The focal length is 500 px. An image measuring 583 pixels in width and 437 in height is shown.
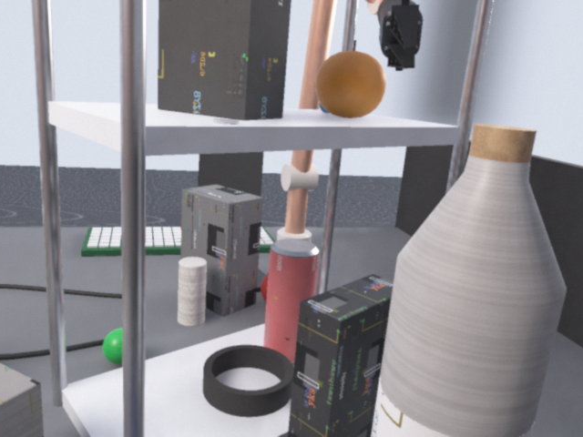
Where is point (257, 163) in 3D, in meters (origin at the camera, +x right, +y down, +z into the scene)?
(-0.192, -0.307, 2.804)

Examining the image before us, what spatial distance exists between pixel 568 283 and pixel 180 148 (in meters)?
0.636

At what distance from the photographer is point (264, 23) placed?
1.256 feet

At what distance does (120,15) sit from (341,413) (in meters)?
0.302

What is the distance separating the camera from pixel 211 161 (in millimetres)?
2736

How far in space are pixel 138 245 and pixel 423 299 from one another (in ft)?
0.556

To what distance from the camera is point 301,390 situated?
37.8 cm

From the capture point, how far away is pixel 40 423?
0.373 m

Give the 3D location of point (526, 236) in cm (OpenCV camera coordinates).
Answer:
(11.4, 0.9, 24.7)

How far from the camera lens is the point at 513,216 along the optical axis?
9.76 inches

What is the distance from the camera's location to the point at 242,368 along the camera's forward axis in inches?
21.70

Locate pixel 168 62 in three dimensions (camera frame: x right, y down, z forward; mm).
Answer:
(-100, -127, 408)

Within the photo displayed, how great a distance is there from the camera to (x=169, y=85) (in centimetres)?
41.2

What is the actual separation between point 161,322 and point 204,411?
221 millimetres

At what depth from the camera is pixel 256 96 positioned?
0.393 metres

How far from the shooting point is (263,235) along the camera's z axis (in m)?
1.023

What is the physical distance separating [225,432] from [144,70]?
1.059ft
